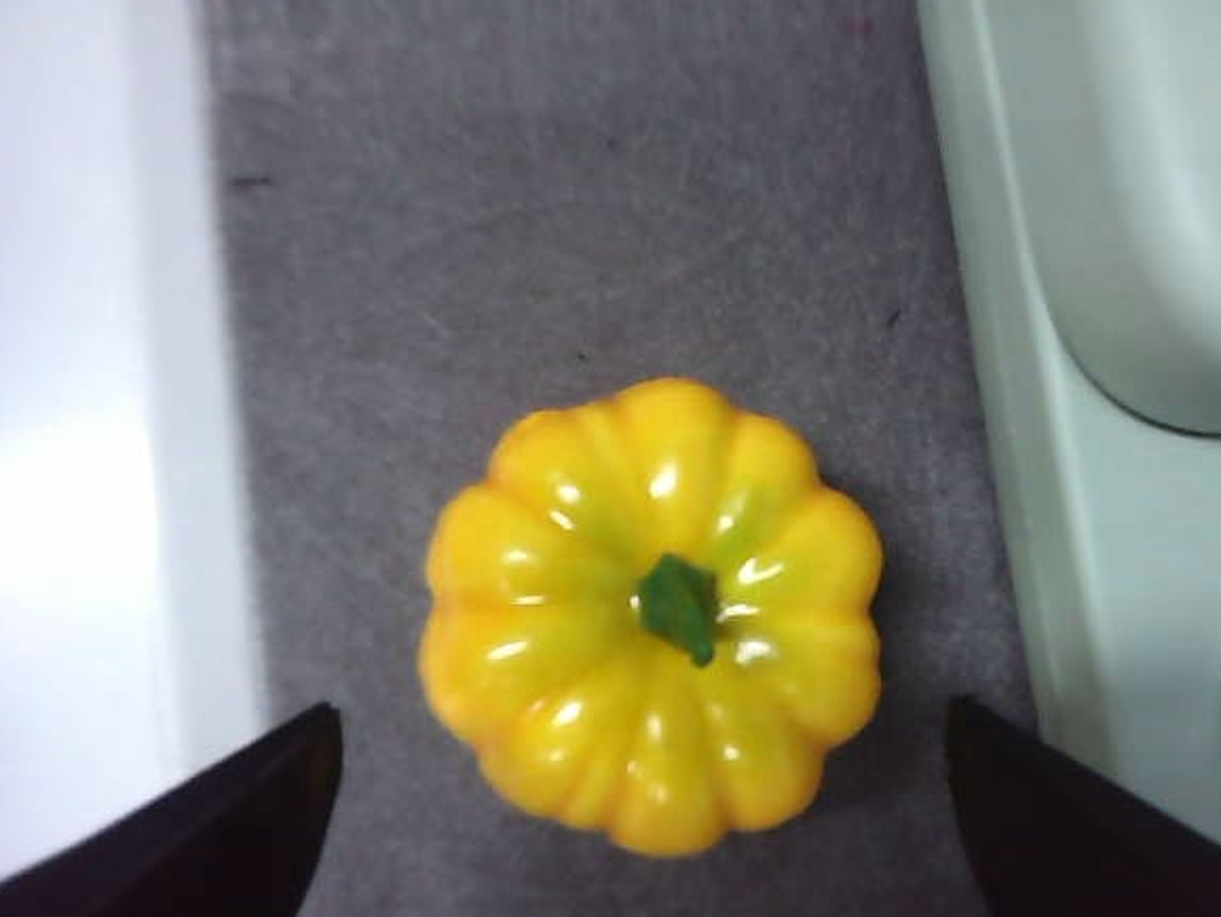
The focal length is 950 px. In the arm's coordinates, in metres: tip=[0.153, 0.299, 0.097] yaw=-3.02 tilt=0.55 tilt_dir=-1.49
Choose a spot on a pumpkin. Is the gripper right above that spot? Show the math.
Pumpkin: pixel (653, 613)
Spot straight below the gripper: (645, 723)
Gap right in the image ≈ 0.001 m
Gap up in the image ≈ 0.017 m
Image right, in the arm's axes = (cos(yaw), sin(yaw)) = (cos(-3.02), sin(-3.02)) = (-0.993, -0.121)
Image up, in the arm's axes = (-sin(yaw), cos(yaw)) = (0.121, -0.993)
Move = gap right × image right + gap up × image up = 0.001 × (-0.993, -0.121) + 0.017 × (0.121, -0.993) = (0.001, -0.017) m
Goal = tip + move = (0.153, 0.299) + (0.001, -0.017) = (0.154, 0.282) m
Length of the move = √(0.001² + (-0.017)²) = 0.017 m
Lined up (within 0.02 m)? 0.017 < 0.02, so yes
